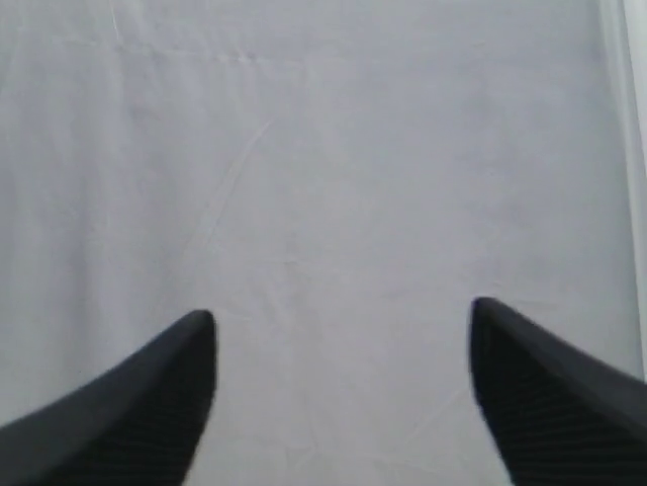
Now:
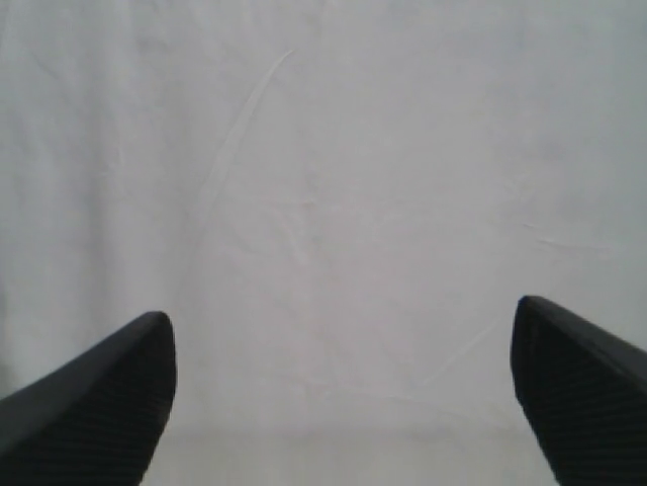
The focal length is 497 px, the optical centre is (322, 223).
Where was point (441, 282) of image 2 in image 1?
[418, 340]
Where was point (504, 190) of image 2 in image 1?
[475, 251]
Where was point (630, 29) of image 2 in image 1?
[583, 105]
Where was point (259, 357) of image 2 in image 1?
[239, 419]
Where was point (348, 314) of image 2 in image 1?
[328, 373]
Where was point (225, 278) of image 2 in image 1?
hidden
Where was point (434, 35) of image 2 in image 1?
[406, 109]
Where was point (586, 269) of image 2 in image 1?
[555, 327]
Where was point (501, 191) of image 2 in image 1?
[472, 252]
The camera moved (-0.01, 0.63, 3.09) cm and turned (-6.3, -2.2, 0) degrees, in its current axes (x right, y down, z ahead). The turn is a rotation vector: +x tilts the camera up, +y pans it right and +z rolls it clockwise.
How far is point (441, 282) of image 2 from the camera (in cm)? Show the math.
In image 1: (418, 340)
Lens distortion: small
With the camera's turn undone = (418, 340) rotated by (6.3, 2.2, 0) degrees = (436, 284)
Shift in x = 436 - 441 = -5 px, too small to triangulate
Depth ≈ 67.8 cm
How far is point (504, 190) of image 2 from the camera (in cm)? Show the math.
In image 1: (475, 251)
Lens distortion: small
With the camera's turn undone = (475, 251) rotated by (6.3, 2.2, 0) degrees = (496, 196)
Shift in x = 496 - 504 = -8 px, too small to triangulate
Depth ≈ 67.4 cm
